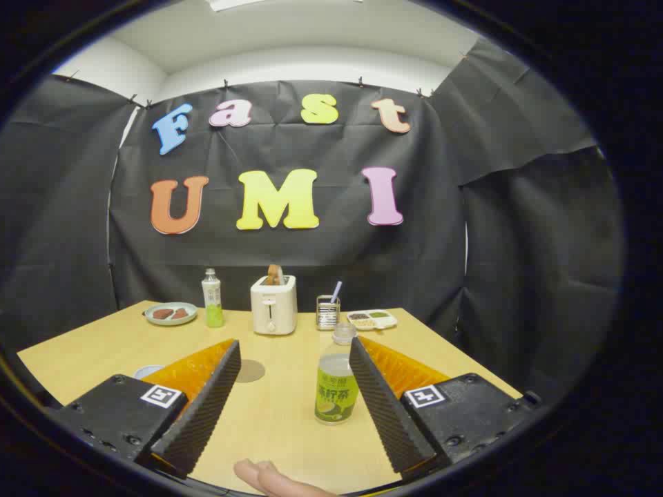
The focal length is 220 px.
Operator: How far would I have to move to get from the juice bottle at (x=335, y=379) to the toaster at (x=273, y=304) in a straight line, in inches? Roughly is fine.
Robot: ~15 in
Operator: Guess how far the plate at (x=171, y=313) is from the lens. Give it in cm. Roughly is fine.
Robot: ~58 cm
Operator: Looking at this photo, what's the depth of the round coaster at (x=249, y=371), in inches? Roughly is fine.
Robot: ~15 in
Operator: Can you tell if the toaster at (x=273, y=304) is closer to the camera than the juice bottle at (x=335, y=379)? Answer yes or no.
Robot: no
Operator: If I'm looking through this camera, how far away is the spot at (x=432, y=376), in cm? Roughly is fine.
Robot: ~9 cm
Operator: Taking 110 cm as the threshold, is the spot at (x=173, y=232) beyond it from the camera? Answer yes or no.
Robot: no
